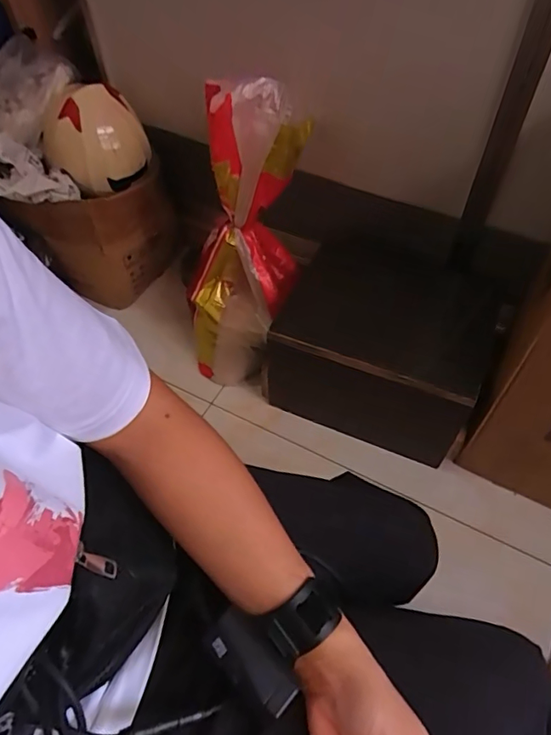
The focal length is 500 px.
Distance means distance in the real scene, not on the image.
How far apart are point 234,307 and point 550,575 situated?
832mm

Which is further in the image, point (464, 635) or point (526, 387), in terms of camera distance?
point (526, 387)

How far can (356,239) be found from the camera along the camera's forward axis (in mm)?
1199

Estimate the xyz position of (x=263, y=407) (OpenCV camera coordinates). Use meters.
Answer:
(-0.029, 0.093, 1.174)

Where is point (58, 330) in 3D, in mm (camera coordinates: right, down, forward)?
(-123, -21, 282)

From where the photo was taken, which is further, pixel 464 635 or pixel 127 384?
pixel 464 635

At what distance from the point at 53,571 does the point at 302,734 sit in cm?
21.9

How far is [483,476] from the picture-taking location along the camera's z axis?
1.050 meters

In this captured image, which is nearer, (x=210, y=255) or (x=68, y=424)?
(x=68, y=424)

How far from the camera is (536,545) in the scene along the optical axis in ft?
3.186

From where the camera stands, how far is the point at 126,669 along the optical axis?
13.52 inches

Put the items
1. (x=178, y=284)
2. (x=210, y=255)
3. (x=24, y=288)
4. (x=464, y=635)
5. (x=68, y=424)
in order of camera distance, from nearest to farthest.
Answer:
(x=24, y=288) < (x=68, y=424) < (x=464, y=635) < (x=210, y=255) < (x=178, y=284)

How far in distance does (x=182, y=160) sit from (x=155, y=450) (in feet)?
3.862

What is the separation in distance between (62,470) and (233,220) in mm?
798

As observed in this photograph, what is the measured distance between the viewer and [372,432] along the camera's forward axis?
106.7 cm

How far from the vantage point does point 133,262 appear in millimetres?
1302

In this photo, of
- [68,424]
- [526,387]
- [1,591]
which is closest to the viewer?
[1,591]

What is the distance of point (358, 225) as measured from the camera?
116.5cm

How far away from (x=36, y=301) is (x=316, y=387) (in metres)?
0.797

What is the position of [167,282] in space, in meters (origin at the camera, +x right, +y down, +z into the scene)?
(-0.295, -0.230, 1.350)

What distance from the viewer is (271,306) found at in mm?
1080

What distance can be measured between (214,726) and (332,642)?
0.310ft

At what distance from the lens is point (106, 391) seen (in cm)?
32.1
